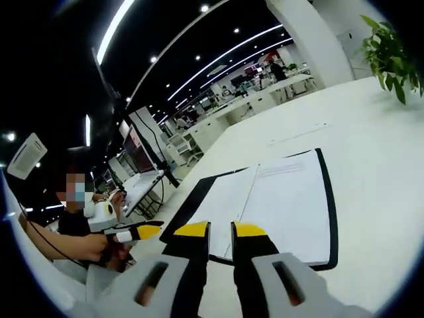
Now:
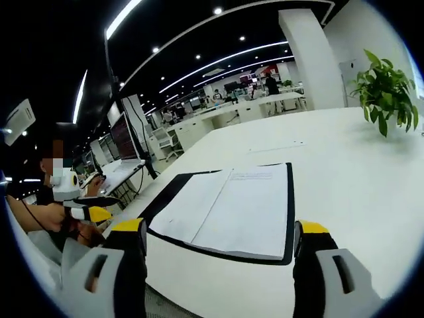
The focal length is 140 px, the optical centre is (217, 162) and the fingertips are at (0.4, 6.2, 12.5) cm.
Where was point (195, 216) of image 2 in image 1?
[226, 224]
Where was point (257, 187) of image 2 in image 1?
[289, 181]
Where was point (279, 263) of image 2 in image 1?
[324, 267]
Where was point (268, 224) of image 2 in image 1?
[309, 224]
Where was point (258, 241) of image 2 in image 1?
[300, 246]
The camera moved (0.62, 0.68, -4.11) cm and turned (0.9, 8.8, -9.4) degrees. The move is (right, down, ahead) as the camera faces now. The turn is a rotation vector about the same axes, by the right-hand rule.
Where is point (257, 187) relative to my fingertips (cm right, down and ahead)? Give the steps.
In image 1: (289, 181)
Lens distortion: small
Corrected for the turn = (289, 181) rotated by (-0.9, -8.8, 9.4) degrees = (260, 191)
Parallax in y = 191 - 187 = 4 px, too small to triangulate
Depth ≈ 35.6 cm
Right of the camera ≈ 10.6 cm
Down from the camera ≈ 6.5 cm
From the fingertips = (right, down, depth) - fingertips = (10.6, 6.5, 35.6) - (0.4, 6.2, 12.5) = (10.2, 0.3, 23.1) cm
Would the fingertips close on that exact spot? no
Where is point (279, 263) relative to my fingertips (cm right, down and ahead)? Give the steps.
In image 1: (324, 267)
Lens distortion: too large to triangulate
Depth ≈ 16.9 cm
Right of the camera ≈ 10.1 cm
Down from the camera ≈ 16.5 cm
From the fingertips = (right, down, depth) - fingertips = (10.1, 16.5, 16.9) - (0.4, 6.2, 12.5) = (9.7, 10.3, 4.4) cm
Would the fingertips close on that exact spot? no
